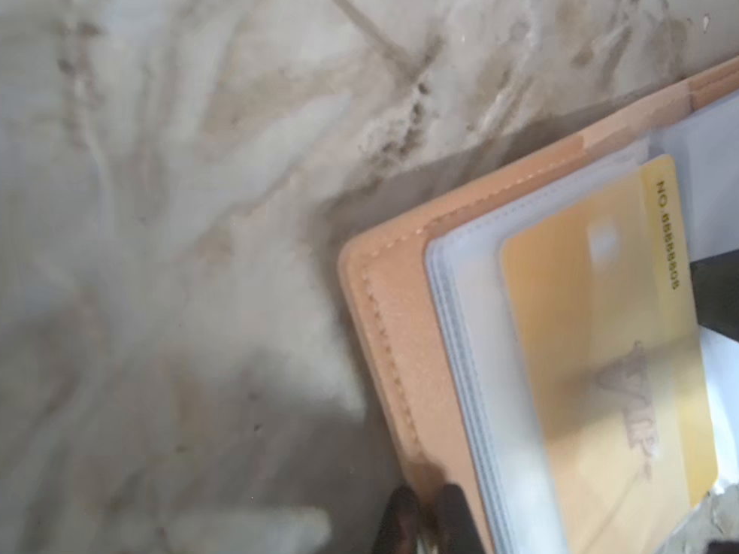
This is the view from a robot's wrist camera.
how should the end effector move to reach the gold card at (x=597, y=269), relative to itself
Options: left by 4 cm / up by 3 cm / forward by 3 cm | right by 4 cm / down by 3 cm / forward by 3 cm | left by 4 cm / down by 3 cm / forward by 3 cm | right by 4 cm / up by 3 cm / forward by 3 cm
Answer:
right by 4 cm / up by 3 cm / forward by 3 cm
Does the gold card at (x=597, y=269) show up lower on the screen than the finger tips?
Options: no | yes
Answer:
no
